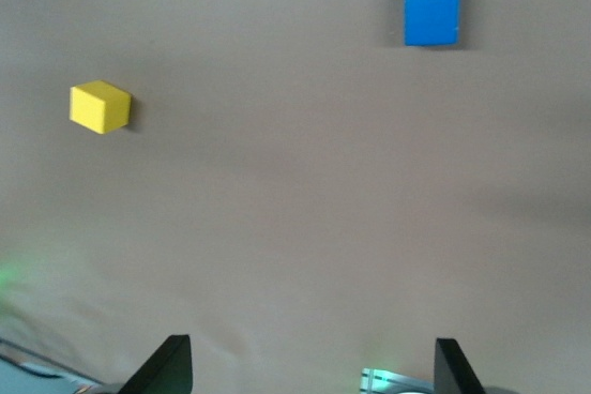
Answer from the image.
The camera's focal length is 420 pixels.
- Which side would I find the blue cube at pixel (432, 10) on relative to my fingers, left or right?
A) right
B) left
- A)
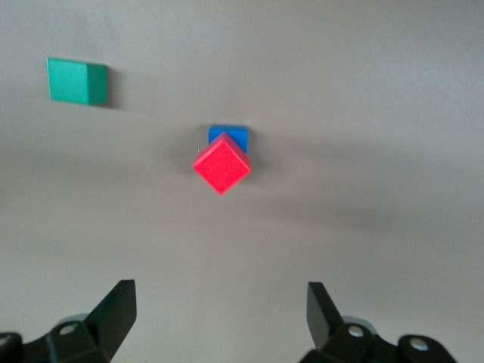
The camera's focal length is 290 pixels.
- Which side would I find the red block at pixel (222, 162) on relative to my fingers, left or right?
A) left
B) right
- A)
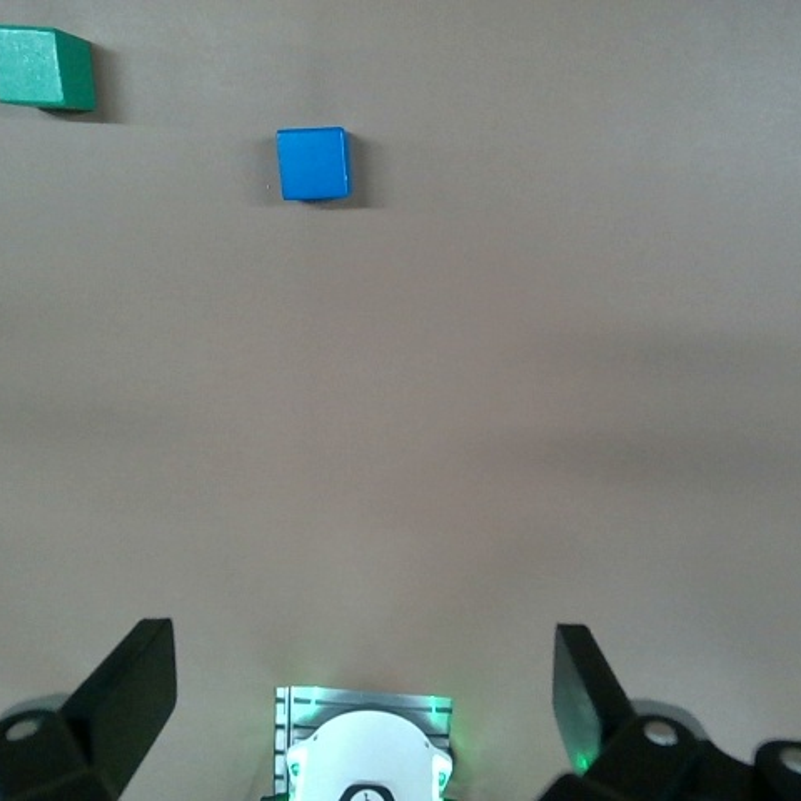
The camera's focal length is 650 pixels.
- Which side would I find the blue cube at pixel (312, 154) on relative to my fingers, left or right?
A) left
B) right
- A)
